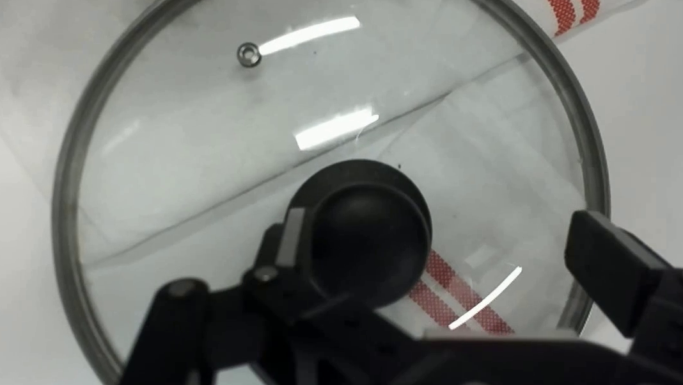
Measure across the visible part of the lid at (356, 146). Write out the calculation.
True size ~ 24.7 cm
Endpoints: (56, 182), (592, 118)
Size in pixels = sqrt((592 - 56)**2 + (182 - 118)**2) = 540 px
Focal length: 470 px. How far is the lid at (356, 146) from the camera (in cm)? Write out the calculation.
Depth = focal length * true size / size in pixels = 470 * 24.7 / 540 = 21.5 cm
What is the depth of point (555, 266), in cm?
23.6
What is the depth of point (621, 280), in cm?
13.1
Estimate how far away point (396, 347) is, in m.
0.085
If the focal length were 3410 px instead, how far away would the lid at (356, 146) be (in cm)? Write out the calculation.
Depth = focal length * true size / size in pixels = 3410 * 24.7 / 540 = 156.0 cm
